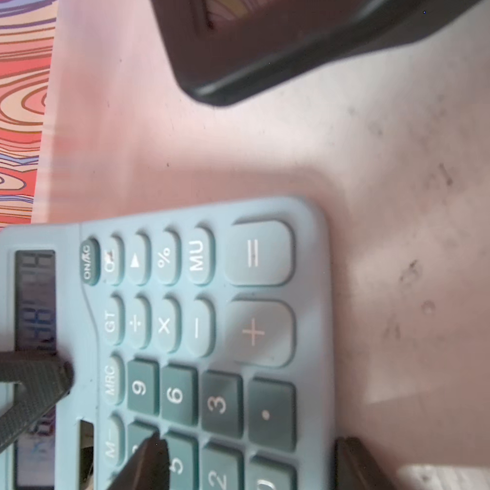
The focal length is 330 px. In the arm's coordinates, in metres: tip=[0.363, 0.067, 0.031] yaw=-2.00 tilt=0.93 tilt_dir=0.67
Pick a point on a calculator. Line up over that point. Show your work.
Calculator: at (180, 303)
Spot straight below the gripper: (258, 457)
Error right in the image ≈ -0.036 m
Error up in the image ≈ 0.038 m
Image right, in the arm's axes = (cos(yaw), sin(yaw)) = (cos(-2.00), sin(-2.00)) = (-0.416, -0.909)
Image up, in the arm's axes = (-sin(yaw), cos(yaw)) = (0.909, -0.416)
Move = error right * image right + error up * image up = -0.036 * (-0.416, -0.909) + 0.038 * (0.909, -0.416) = (0.050, 0.017) m
Goal = tip + move = (0.363, 0.067) + (0.050, 0.017) = (0.413, 0.084) m
Distance to move = sqrt(0.050^2 + 0.017^2) = 0.053 m
Already lined up (within 0.02 m)? 0.053 >= 0.02, so no
